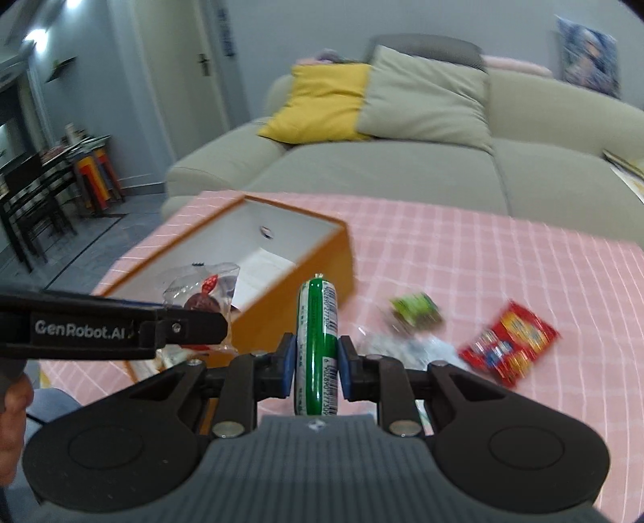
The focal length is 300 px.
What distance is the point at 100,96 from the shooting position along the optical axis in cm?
168.4

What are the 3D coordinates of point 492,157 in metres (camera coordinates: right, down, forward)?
(0.530, -0.348, 0.760)

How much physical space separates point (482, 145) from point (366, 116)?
0.383 metres

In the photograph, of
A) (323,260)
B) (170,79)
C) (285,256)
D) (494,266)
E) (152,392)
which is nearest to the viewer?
(152,392)

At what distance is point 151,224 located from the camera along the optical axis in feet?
5.630

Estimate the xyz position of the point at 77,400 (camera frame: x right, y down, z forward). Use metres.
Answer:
(-0.382, 0.205, 0.330)

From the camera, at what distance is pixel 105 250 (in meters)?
1.597

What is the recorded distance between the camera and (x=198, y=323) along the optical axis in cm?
13.0

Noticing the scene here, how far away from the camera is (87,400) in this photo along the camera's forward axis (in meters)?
0.330

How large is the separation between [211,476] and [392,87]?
3.494ft

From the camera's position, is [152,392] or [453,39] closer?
[152,392]

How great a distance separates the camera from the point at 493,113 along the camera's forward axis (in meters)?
0.870

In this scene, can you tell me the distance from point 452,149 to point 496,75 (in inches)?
19.29

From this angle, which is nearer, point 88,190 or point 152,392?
point 152,392

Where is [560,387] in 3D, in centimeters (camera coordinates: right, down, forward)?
(27.8, 13.3, 24.4)

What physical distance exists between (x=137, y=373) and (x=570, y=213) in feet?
2.637

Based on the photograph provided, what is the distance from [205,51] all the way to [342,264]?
289.0 cm

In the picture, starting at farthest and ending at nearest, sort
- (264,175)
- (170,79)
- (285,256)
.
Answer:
(170,79) → (264,175) → (285,256)

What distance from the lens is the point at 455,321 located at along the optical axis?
1.165 ft

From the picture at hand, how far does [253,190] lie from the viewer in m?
0.803

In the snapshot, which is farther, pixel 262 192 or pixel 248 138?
pixel 248 138

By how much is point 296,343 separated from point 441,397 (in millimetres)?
79

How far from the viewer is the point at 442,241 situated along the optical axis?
0.480m
